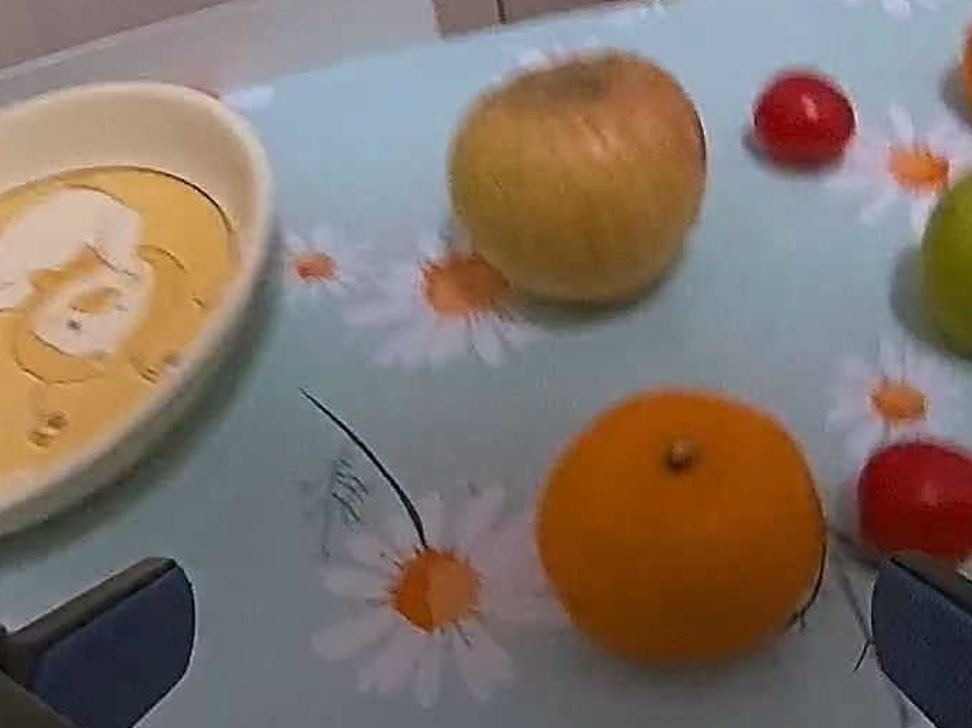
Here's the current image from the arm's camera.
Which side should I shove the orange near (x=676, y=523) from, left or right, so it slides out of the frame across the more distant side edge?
Right
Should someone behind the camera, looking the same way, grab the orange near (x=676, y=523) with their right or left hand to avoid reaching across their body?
Right
